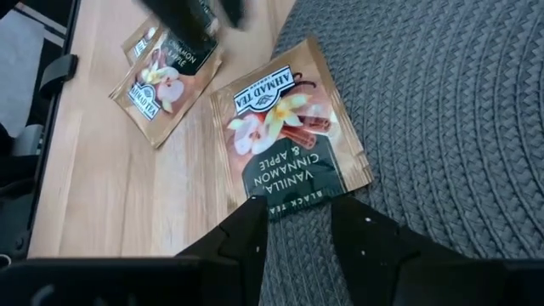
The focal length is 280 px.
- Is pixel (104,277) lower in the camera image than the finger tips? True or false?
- True.
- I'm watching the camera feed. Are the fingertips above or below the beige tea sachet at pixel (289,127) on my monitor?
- In the image, the fingertips are below the beige tea sachet at pixel (289,127).
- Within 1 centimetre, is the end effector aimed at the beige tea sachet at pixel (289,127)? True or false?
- False.
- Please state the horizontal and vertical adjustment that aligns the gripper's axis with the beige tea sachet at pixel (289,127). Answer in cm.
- To center the beige tea sachet at pixel (289,127) on the tool axis, the gripper moves 0.3 centimetres left and 2.3 centimetres up.
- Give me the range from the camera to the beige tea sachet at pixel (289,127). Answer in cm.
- Looking through the camera, the beige tea sachet at pixel (289,127) is about 12.6 centimetres away.
